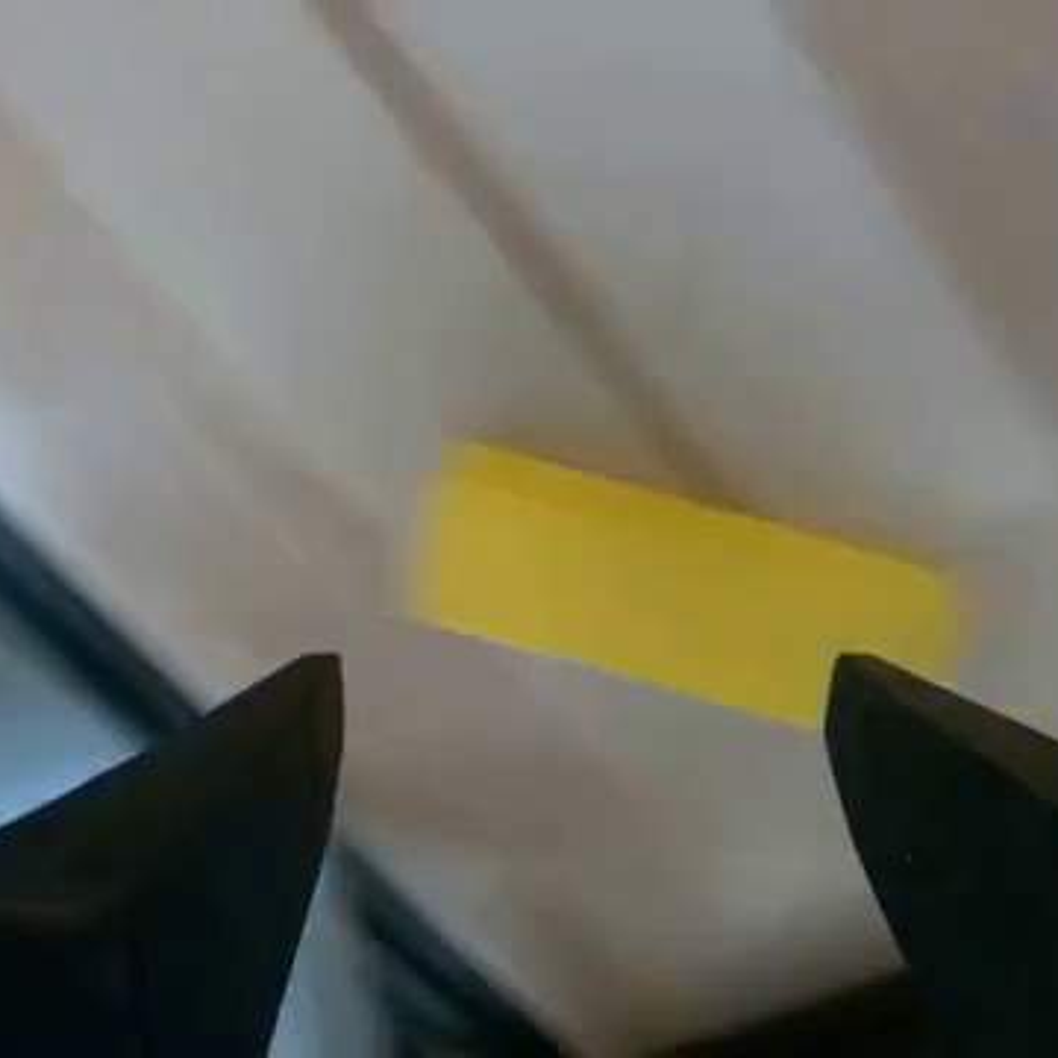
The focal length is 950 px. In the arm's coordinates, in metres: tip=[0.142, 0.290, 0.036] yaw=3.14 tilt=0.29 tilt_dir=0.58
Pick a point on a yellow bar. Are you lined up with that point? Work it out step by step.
Yellow bar: pixel (680, 601)
Going straight down, the gripper lands at: (630, 542)
Offset right in the image ≈ 0.008 m
Offset up in the image ≈ -0.009 m
Image right, in the arm's axes = (cos(yaw), sin(yaw)) = (cos(3.14), sin(3.14)) = (-1.000, 0.002)
Image up, in the arm's axes = (-sin(yaw), cos(yaw)) = (-0.002, -1.000)
Move = offset right × image right + offset up × image up = 0.008 × (-1.000, 0.002) + (-0.009) × (-0.002, -1.000) = (-0.008, 0.009) m
Target = tip + move = (0.142, 0.290) + (-0.008, 0.009) = (0.134, 0.299) m
Length of the move = √((-0.008)² + 0.009²) = 0.012 m
Lined up (within 0.02 m)? 0.012 < 0.02, so yes
